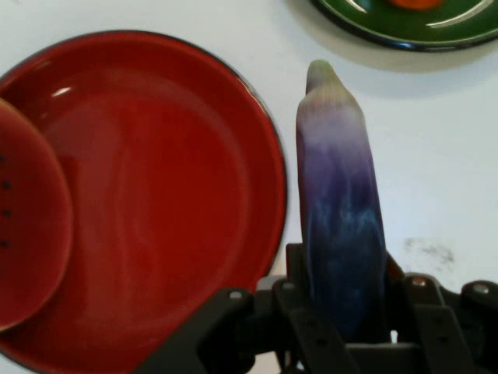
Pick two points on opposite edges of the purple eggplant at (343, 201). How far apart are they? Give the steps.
Real size: about 2.4 cm
Edges: (300, 207), (378, 197)
Size in the image = sqrt((378 - 300)^2 + (207 - 197)^2) = 79 px
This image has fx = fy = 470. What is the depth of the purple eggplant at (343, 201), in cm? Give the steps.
Depth = focal length * real size / size in the image = 470 * 2.4 / 79 = 14.3 cm
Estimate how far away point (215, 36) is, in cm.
37.7
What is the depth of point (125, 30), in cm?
34.1
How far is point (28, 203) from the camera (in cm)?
30.6
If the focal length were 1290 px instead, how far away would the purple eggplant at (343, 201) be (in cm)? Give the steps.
Depth = focal length * real size / size in the image = 1290 * 2.4 / 79 = 39.2 cm
